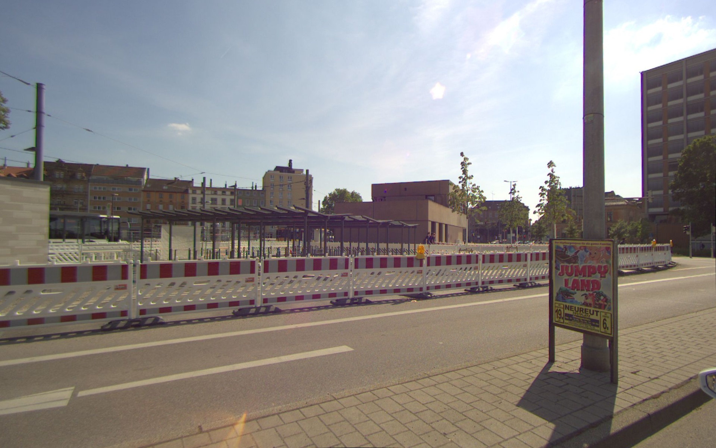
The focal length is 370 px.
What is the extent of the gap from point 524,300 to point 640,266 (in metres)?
12.6

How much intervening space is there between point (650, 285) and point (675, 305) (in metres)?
3.93

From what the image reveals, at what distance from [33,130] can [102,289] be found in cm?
779

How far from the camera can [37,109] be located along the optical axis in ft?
46.4

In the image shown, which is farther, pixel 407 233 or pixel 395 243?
pixel 407 233

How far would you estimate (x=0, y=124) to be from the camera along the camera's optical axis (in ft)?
132

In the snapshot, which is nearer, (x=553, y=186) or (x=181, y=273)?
(x=181, y=273)

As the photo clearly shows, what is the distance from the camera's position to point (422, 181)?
40.7 m

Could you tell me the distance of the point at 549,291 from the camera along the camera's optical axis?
3.89m

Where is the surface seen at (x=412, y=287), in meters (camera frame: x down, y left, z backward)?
(1.51, -1.33, -9.50)

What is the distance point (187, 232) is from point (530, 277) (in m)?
17.5

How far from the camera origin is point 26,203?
9.76 meters

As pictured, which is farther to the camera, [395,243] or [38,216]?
[395,243]

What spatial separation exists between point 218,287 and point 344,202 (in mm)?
24841

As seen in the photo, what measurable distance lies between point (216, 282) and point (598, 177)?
38.0 feet

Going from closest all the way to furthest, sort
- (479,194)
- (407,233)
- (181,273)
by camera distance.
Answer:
(181,273)
(479,194)
(407,233)

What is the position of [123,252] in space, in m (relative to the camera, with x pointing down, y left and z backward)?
(1.16, 11.30, -17.50)

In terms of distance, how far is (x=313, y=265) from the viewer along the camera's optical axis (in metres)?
8.16

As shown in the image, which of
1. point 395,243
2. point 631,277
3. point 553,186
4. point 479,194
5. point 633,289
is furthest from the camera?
point 395,243

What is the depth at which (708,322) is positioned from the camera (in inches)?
217

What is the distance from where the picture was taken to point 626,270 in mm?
15460

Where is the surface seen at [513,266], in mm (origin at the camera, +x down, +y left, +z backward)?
(1818, -7297, -17581)

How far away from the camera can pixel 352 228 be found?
34066 mm
